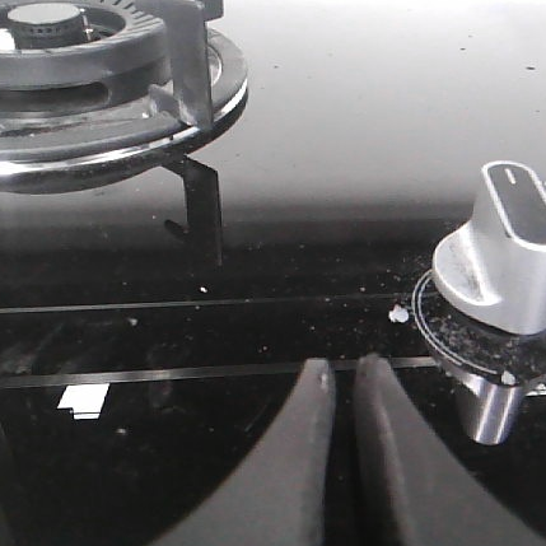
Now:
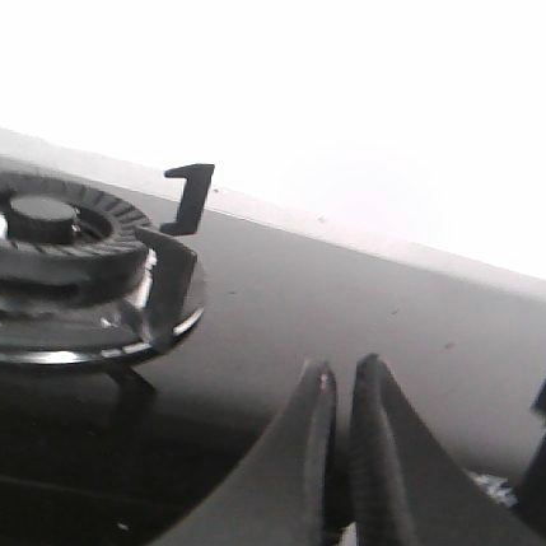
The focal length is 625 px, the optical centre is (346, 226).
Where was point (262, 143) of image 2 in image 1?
out of view
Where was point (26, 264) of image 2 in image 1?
[38, 69]
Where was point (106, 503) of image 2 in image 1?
[182, 275]
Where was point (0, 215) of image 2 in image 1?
[4, 31]
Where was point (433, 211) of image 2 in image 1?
out of view
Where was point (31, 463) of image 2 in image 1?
[98, 254]
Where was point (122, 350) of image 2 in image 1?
[171, 139]
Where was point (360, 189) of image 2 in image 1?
out of view
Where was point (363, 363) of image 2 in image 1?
on the gripper
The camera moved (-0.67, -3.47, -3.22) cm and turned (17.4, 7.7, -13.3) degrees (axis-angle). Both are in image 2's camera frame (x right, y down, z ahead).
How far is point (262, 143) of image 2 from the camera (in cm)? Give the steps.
In image 1: out of view, so can't triangulate
Depth by eye ≈ 59.8 cm
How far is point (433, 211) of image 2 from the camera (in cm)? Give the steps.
In image 1: out of view, so can't triangulate
Depth by eye ≈ 63.7 cm
